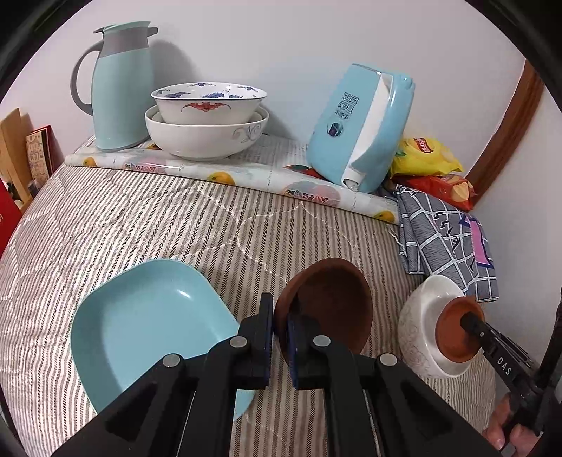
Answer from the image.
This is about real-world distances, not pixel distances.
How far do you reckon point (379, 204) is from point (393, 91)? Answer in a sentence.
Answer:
Measured in 3D, the distance from point (379, 204) to point (393, 91) is 6.7 inches.
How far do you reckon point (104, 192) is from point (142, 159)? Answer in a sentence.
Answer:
Measured in 3D, the distance from point (104, 192) to point (142, 159) is 3.0 inches.
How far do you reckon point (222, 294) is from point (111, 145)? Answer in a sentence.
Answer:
Measured in 3D, the distance from point (222, 294) to point (111, 145) is 13.3 inches.
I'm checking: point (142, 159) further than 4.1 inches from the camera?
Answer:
yep
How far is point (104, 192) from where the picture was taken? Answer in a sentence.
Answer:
Looking through the camera, point (104, 192) is about 9.2 inches away.
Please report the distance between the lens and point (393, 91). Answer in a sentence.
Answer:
Point (393, 91) is at a depth of 7.0 inches.
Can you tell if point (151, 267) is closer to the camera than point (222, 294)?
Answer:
yep
